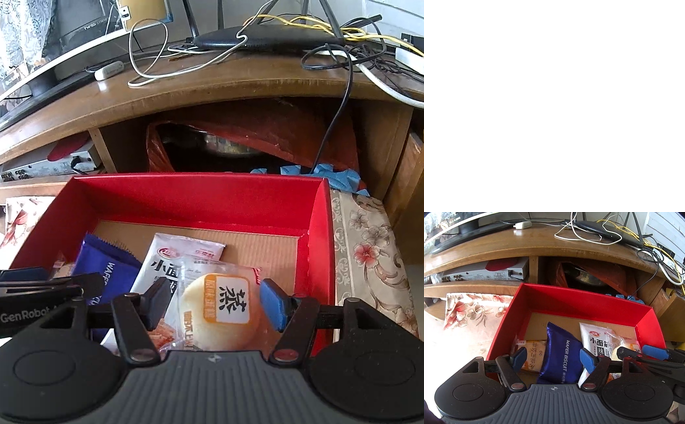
Query: If I'm looking through this camera, how far away is the floral cloth near (473, 313)? Give it in mm. Reply in plain English.
Result: Close to 249 millimeters.
Query: Give the range difference of the red box near (580, 301) relative to the wooden TV stand near (538, 246). Give it in mm. Reply in plain English.
Result: by 37 millimeters
Query: Work out how far the wooden TV stand near (538, 246) is from the floral cloth near (473, 313). Give it in mm. Reply in plain English.
Result: Straight line: 212 millimeters.
Query: What's the depth to the white spicy-strip packet near (595, 341)? Give it in mm. Reply in plain English.
Result: 207 millimeters, roughly.
Query: Quick sanity check: the surface at (473, 384) more than 110 millimeters out from the camera?
Result: No.
